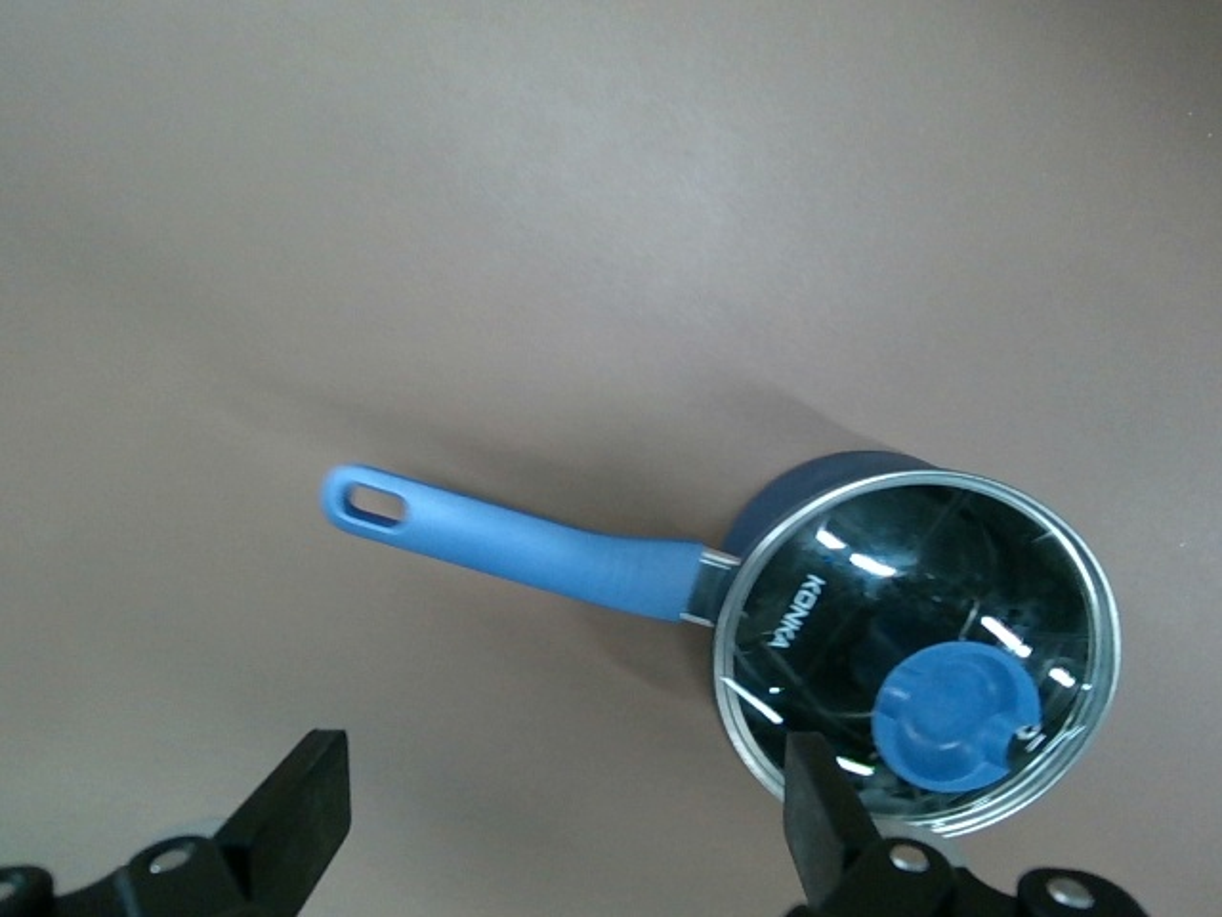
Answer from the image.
Question: Does the blue knob come in wider than 20cm?
Answer: no

Question: To get the handle over to the pot near (x=905, y=610), would it have to go right or left in the image?
Answer: right

Question: From the camera's view, to reach the blue knob, which way must the handle travel horizontally?
Answer: right

